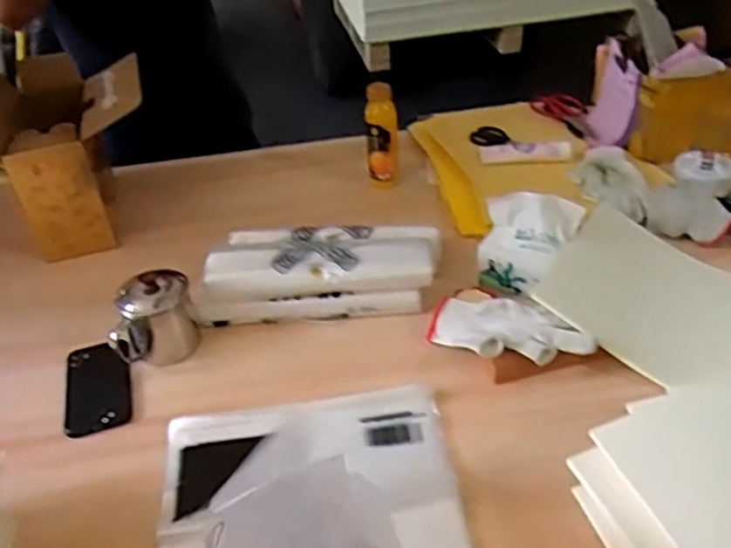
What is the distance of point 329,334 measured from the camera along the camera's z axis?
2.895 ft

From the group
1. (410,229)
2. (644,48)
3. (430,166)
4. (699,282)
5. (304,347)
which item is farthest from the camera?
(430,166)

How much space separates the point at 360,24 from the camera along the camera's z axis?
7.219 feet

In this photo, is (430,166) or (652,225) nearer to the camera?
(652,225)

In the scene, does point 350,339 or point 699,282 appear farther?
point 350,339

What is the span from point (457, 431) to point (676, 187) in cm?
50.4

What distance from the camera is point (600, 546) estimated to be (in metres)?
0.607

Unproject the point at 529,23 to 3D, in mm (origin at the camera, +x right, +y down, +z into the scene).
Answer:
(518, -795, 2173)

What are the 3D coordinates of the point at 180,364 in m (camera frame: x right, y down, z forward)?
(-0.229, 0.112, 0.847)

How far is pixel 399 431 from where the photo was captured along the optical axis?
0.746 m

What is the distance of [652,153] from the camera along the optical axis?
114.0 cm

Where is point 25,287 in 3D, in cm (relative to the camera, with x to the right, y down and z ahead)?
(-50.0, 2.0, 100.9)

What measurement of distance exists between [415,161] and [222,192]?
1.180 feet

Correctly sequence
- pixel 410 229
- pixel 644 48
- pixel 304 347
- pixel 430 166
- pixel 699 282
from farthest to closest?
1. pixel 430 166
2. pixel 644 48
3. pixel 410 229
4. pixel 304 347
5. pixel 699 282

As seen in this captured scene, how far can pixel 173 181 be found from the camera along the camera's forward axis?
1130 millimetres

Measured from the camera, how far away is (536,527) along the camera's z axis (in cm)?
63.7

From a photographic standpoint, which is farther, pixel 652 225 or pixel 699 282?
pixel 652 225

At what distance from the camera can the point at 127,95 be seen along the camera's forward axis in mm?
1062

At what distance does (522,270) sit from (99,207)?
2.125 ft

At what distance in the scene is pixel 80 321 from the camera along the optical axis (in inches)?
40.00

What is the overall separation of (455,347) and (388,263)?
137 millimetres

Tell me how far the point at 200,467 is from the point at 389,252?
0.349 meters

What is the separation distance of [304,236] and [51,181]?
1.310 ft
